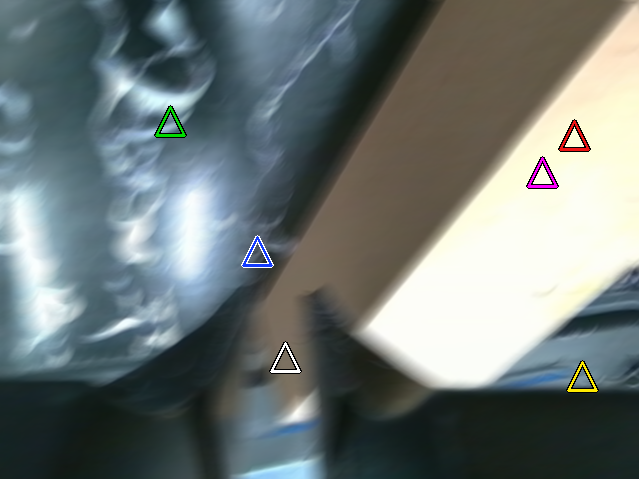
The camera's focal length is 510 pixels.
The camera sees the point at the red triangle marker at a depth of 118 millimeters.
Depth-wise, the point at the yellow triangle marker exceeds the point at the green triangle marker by 285 millimeters.
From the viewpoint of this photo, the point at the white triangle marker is 193 millimeters away.
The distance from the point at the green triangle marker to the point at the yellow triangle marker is 409 millimeters.
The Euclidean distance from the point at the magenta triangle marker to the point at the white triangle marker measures 114 millimeters.
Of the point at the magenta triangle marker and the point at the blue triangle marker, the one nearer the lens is the point at the magenta triangle marker.
